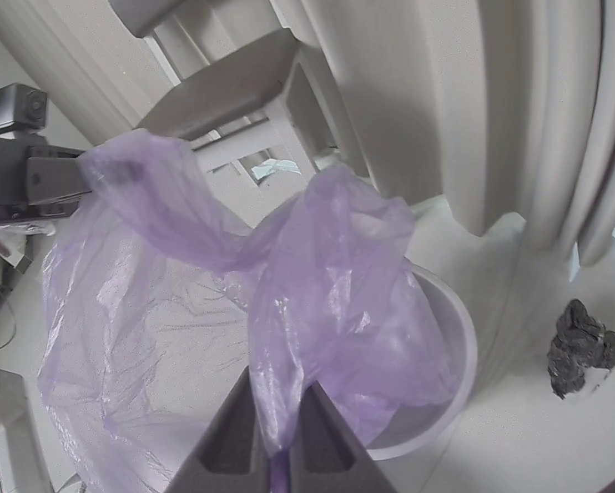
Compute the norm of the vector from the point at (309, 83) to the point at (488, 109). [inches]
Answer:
18.3 in
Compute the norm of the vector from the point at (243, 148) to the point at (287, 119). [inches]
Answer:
3.3 in
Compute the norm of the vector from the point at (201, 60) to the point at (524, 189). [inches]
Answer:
33.9 in
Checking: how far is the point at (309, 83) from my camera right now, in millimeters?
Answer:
652 mm
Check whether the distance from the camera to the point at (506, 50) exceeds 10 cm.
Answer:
yep
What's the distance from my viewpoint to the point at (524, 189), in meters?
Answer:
0.465 m
